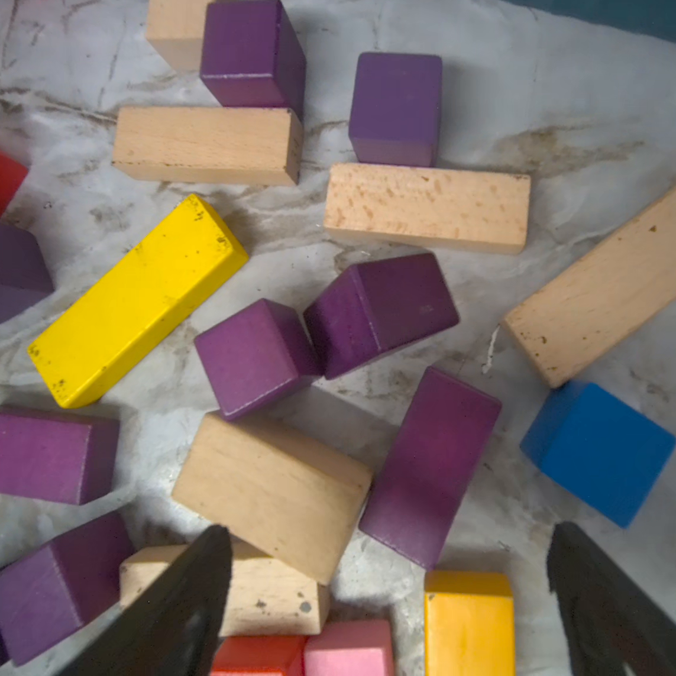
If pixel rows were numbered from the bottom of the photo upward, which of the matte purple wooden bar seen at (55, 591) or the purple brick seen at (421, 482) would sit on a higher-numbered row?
the purple brick
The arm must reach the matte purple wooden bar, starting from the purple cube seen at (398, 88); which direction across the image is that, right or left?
left
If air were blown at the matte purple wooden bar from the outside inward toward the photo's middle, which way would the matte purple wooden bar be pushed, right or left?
right
